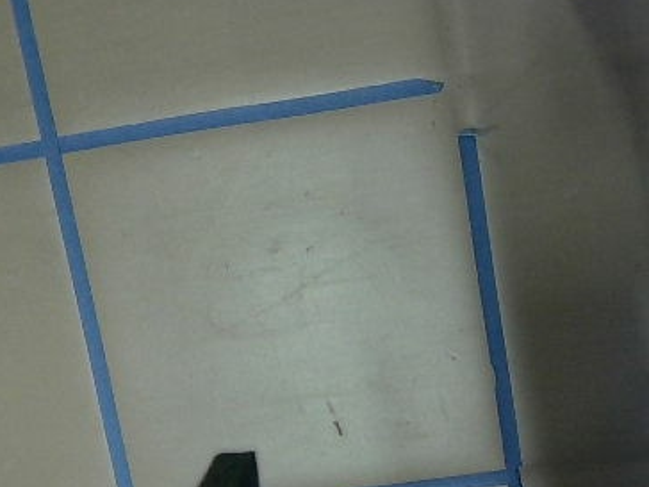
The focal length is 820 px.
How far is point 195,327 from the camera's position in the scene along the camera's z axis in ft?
1.68

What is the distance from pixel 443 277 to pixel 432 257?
0.043ft

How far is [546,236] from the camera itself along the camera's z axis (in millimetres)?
465

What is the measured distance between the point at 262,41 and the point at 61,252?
6.94 inches

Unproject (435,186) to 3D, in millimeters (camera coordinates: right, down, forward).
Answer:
(64, -33, 471)

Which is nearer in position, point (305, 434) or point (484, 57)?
point (484, 57)

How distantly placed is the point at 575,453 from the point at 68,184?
0.34 meters

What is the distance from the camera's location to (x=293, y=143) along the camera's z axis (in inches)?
18.94

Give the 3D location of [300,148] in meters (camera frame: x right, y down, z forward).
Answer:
(-0.014, -0.055, 0.481)

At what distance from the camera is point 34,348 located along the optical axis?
53.3 centimetres

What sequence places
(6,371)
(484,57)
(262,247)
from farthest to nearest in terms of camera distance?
(6,371) > (262,247) > (484,57)

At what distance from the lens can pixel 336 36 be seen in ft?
1.53

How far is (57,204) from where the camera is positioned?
51.3 centimetres

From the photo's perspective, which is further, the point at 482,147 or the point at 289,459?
the point at 289,459

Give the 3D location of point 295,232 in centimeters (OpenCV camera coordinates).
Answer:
(-1.7, -0.6, 49.1)

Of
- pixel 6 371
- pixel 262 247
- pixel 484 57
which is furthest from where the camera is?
pixel 6 371

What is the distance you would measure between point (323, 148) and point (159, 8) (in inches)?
4.82

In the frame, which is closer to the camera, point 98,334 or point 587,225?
point 587,225

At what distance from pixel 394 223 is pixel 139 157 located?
154 millimetres

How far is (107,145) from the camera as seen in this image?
19.71 inches

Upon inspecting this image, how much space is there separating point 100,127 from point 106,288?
0.315ft

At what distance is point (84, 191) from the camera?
1.668 feet

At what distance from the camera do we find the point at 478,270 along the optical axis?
47.6 cm
